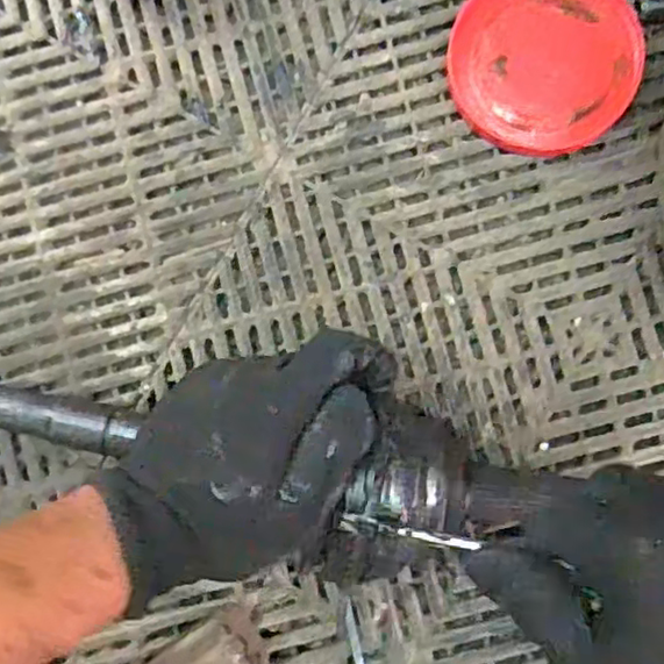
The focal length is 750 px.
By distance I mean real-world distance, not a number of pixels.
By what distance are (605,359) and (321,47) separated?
0.23 metres

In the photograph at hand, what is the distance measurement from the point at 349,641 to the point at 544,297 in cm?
21.4

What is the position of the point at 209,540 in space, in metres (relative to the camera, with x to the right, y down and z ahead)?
(-0.049, 0.084, 0.307)

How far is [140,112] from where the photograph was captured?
431 millimetres

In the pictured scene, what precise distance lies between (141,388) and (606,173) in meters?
0.28

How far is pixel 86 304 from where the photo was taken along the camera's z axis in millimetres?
433

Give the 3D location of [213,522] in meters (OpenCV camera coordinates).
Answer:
(-0.047, 0.076, 0.306)

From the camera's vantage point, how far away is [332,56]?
0.42m

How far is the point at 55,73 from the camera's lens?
0.43m

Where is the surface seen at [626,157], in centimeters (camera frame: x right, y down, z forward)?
(16.1, -9.5, 40.6)

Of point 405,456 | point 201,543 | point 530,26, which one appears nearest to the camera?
point 201,543

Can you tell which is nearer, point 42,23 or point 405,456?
point 405,456

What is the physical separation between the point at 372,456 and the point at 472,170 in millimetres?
180

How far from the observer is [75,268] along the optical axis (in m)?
0.43

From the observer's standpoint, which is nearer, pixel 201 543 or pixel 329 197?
pixel 201 543

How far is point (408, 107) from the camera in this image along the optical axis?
0.42 metres

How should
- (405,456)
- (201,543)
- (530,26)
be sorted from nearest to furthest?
(201,543), (405,456), (530,26)

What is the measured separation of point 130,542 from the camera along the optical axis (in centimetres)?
30.8

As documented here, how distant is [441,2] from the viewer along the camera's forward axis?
422 mm

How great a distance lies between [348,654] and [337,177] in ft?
0.86

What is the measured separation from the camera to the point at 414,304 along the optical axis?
0.42 metres

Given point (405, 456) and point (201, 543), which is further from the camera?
point (405, 456)

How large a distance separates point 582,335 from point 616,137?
0.11 meters
